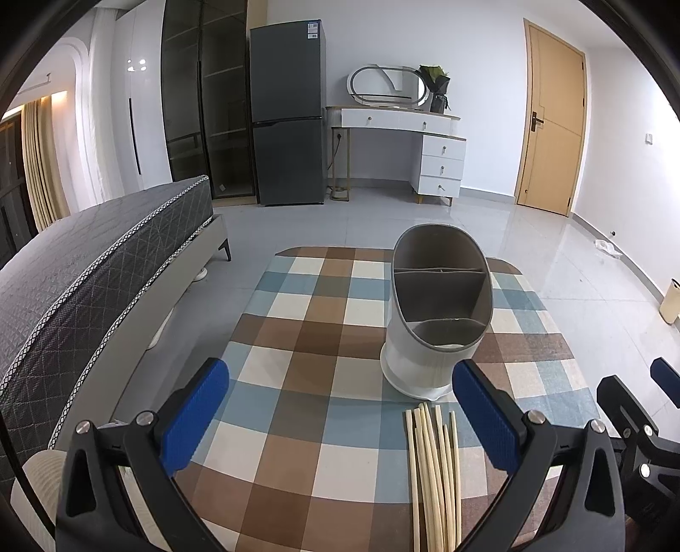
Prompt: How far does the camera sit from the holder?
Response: It's roughly 276 mm from the lens.

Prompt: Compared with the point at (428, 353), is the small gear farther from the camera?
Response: There isn't a small gear in this view.

